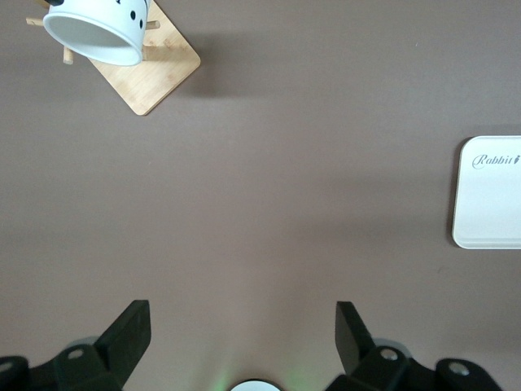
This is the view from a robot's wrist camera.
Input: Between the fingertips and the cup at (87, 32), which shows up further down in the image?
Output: The fingertips are further down in the image.
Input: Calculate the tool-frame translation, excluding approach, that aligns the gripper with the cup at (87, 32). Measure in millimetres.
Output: The gripper should go 186 mm left and 231 mm up.
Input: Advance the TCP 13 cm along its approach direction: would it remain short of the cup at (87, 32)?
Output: yes
